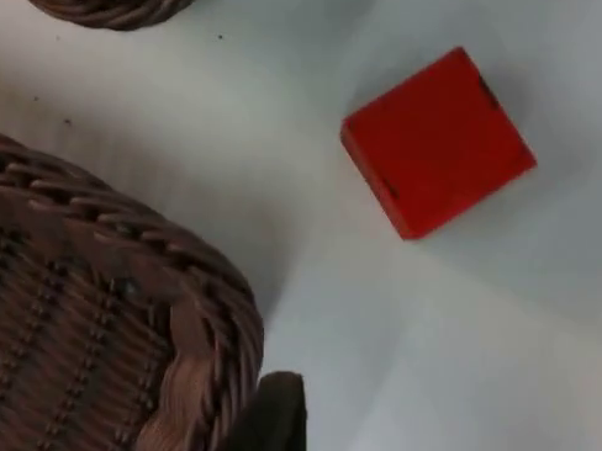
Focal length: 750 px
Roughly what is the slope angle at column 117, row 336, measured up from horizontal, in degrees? Around 1 degree.
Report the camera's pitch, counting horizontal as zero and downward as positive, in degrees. Around 87 degrees.
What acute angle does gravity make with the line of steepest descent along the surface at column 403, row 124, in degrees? Around 88 degrees.
